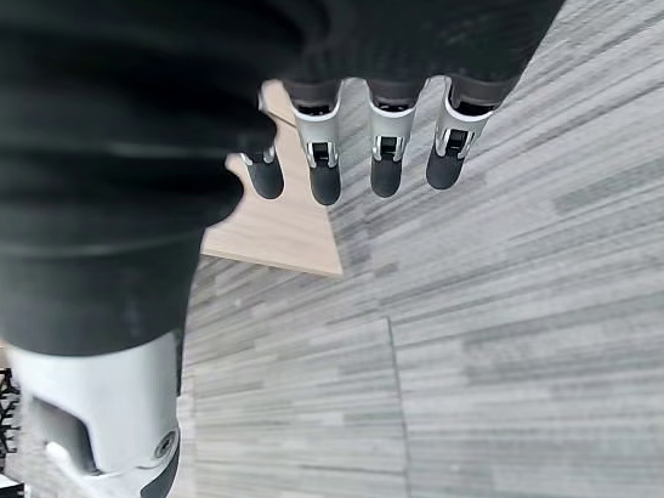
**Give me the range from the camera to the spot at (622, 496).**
The spot at (622, 496) sits about 50.1 cm away.

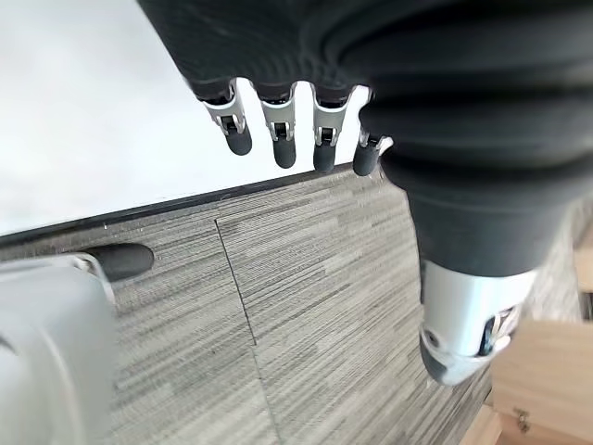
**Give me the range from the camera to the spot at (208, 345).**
The spot at (208, 345) sits about 58.0 cm away.

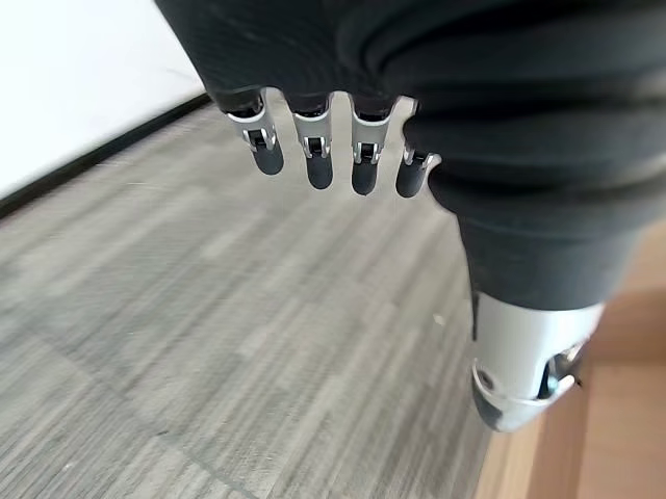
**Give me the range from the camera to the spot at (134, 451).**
The spot at (134, 451) sits about 50.2 cm away.

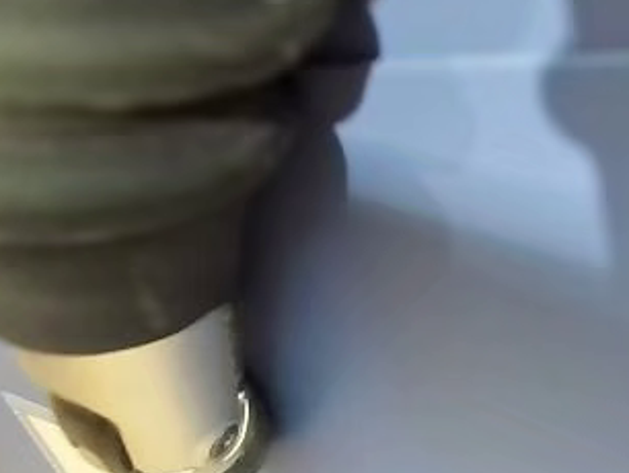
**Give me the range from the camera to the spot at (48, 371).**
The spot at (48, 371) sits about 7.5 cm away.

